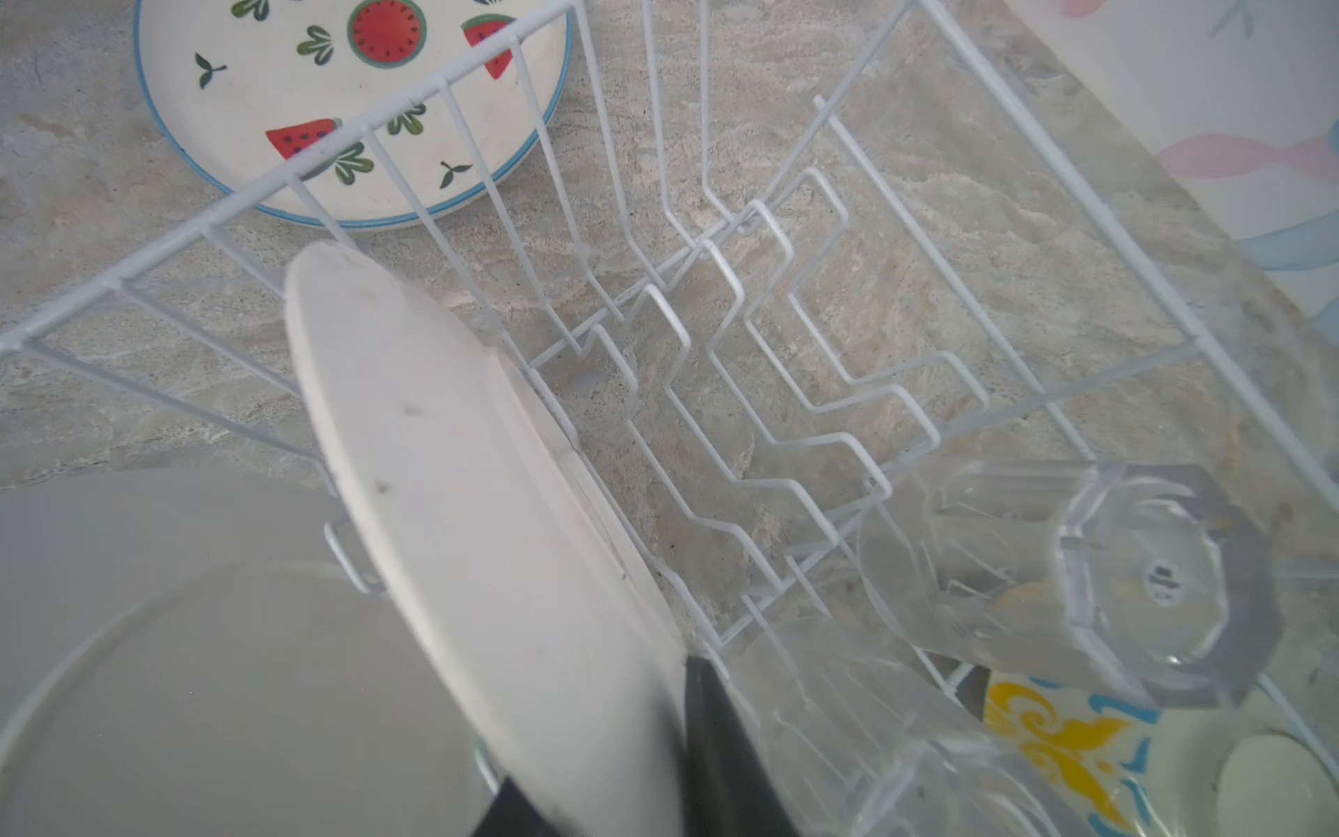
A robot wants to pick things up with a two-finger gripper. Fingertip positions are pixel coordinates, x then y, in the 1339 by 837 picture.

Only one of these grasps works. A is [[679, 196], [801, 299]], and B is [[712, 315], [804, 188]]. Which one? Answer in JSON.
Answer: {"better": "A", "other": "blocked"}

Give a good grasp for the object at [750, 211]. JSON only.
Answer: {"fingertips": [[725, 195], [787, 312]]}

